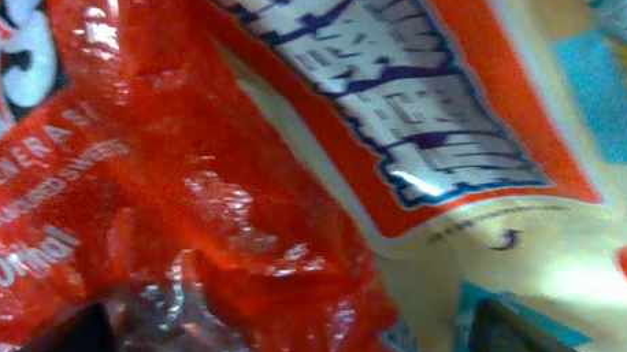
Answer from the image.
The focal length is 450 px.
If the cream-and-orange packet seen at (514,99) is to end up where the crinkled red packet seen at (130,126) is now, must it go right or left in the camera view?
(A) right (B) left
(B)
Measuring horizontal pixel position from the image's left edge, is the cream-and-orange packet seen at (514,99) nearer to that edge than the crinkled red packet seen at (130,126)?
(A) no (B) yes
(A)
